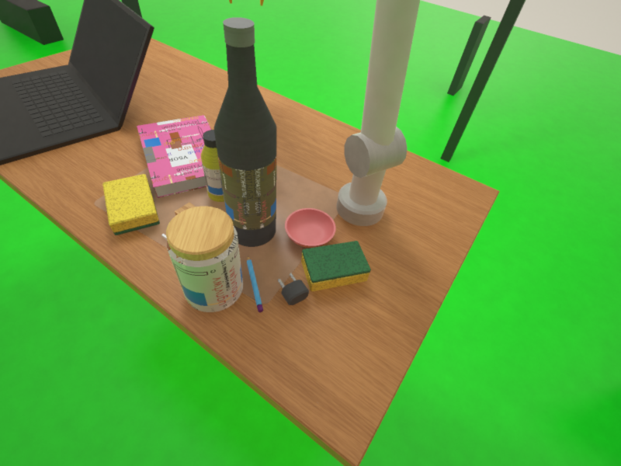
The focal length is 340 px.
What depth would a depth sensor at the camera report for the bowl near (x=310, y=227)?
=> The bowl near (x=310, y=227) sits about 567 millimeters away.
Tell me how far it is between the book near (x=175, y=154) and the sponge near (x=130, y=204).
=> Best guess: 142 millimeters.
What's the camera depth reading for the pen near (x=254, y=285)?
=> Roughly 482 millimeters from the viewpoint.
Depth estimate for the sponge near (x=130, y=204), please.
=> Around 538 millimeters.
Which is the more distant of the book near (x=175, y=154) and the point at (x=491, y=405)?
=> Farther: the point at (x=491, y=405)
Tell me the distance between the bowl near (x=310, y=227) and the pen near (x=254, y=285).
=> Around 141 millimeters, point to point.
Compare the point at (x=321, y=278) with the point at (x=421, y=258): which one is closer to the camera?
=> The closer one is the point at (x=321, y=278).
